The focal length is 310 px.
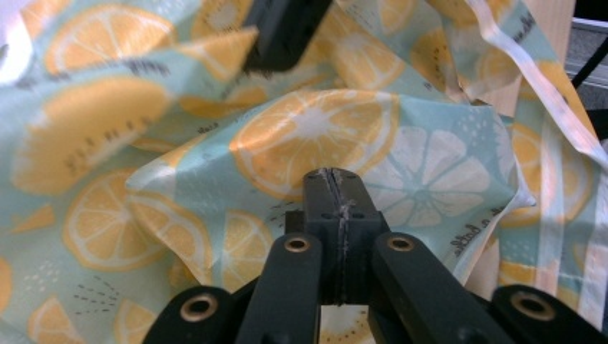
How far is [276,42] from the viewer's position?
122 mm

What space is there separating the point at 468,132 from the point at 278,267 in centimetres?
7.7

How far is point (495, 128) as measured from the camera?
0.102 m

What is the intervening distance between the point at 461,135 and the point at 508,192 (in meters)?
0.026

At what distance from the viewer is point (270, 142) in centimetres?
10.3

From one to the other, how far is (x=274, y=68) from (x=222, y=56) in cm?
2.2

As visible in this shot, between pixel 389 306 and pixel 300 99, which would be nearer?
pixel 389 306

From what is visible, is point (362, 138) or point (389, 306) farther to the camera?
point (362, 138)

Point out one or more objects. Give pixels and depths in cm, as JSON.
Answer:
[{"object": "cloth", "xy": [316, 135], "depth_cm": 9.7}]

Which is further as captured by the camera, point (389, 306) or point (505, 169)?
point (505, 169)

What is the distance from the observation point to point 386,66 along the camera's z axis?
143 millimetres

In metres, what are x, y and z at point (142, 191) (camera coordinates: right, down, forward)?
(-0.049, 0.006, 0.093)

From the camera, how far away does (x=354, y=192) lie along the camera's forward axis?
0.294ft

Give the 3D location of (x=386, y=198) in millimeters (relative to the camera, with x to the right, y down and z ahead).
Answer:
(28, 9, 105)

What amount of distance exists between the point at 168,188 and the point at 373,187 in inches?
2.57

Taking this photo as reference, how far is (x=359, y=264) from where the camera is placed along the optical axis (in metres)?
0.079

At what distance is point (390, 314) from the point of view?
0.068 m

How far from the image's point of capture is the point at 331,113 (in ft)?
0.310
